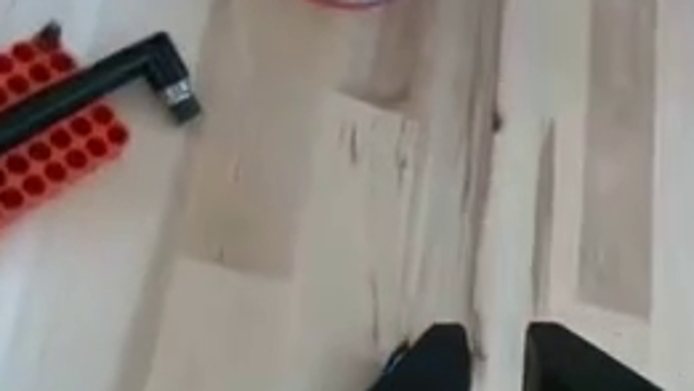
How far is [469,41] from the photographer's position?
0.39 metres

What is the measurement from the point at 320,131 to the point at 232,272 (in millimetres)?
68

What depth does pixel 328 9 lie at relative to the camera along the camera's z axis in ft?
1.17

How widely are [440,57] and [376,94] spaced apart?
0.04 m

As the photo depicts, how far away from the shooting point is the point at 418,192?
1.151 ft

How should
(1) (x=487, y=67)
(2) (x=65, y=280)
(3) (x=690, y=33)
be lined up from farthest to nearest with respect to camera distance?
(3) (x=690, y=33), (1) (x=487, y=67), (2) (x=65, y=280)

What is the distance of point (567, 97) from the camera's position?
40.3 centimetres

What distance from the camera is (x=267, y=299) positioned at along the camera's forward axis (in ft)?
1.01

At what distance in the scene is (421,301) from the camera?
1.107 ft

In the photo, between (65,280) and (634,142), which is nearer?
(65,280)

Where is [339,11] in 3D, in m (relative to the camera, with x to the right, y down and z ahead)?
(-0.003, -0.075, 0.358)

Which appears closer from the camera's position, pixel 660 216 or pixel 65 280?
pixel 65 280

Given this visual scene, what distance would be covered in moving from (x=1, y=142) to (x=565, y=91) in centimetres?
25.0

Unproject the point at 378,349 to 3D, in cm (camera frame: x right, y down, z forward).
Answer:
(1.2, 5.8, 32.3)

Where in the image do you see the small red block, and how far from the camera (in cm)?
[57, 160], 27.7 cm

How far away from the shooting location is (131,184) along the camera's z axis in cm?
30.0

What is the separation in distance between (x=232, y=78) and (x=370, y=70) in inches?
2.39

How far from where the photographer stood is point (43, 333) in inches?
10.79
